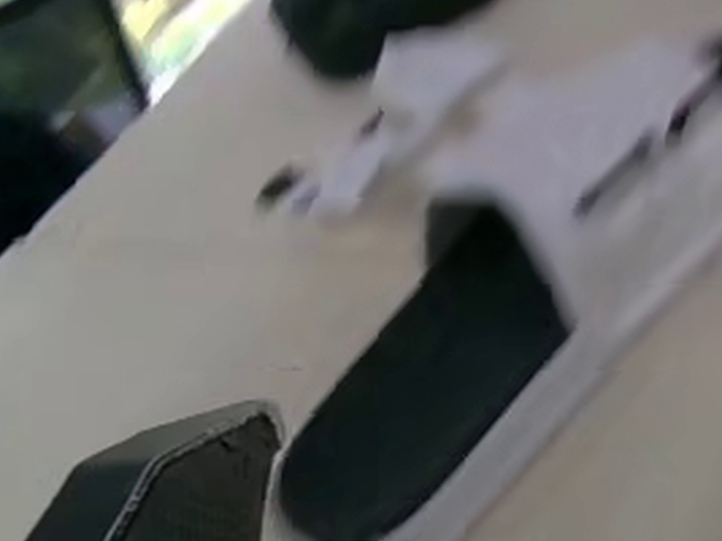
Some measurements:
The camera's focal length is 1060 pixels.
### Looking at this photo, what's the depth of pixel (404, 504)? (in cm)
32.7 cm

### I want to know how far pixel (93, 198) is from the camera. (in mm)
772 mm

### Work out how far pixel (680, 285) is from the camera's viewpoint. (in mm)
339 mm

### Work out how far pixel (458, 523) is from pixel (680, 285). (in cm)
10.7 cm

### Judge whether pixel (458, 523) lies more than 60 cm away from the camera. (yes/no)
No

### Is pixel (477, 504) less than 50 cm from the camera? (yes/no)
Yes

